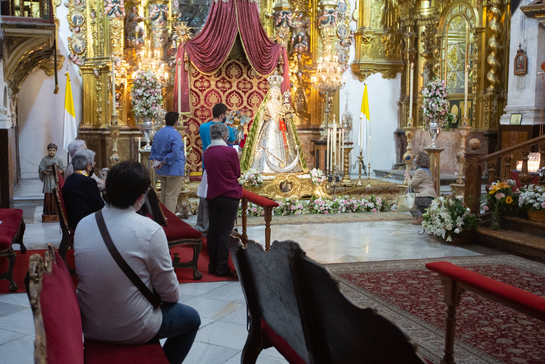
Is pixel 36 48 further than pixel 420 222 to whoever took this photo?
Yes

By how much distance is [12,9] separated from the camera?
9.77 metres

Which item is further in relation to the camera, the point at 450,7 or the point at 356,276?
the point at 450,7

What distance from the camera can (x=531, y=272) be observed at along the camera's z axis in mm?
5613

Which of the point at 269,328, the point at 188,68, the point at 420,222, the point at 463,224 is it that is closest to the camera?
the point at 269,328

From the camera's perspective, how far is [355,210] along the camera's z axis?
925 centimetres

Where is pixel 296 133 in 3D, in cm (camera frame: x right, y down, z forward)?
(43, -87, 990)

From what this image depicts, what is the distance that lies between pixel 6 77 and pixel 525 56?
31.2 feet

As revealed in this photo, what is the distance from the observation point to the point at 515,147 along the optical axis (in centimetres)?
700

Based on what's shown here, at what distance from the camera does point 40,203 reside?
9.83m

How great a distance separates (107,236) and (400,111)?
12.9 meters

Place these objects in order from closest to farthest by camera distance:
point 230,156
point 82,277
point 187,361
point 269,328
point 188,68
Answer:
point 82,277 < point 269,328 < point 187,361 < point 230,156 < point 188,68

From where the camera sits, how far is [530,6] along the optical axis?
10000mm

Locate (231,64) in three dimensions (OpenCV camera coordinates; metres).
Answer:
(-0.95, -2.72, 12.87)

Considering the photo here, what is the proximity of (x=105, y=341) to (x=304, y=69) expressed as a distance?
11737mm

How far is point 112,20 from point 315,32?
15.8 ft

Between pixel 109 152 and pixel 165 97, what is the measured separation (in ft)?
5.65

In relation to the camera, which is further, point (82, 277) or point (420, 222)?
point (420, 222)

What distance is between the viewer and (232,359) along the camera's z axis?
139 inches

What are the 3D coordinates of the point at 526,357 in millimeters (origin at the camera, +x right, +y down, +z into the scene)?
(1629, 1122, 3562)

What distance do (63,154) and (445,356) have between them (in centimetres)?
1102

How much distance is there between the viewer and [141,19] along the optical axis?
1191cm

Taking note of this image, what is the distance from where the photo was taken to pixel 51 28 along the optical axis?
8.99 meters
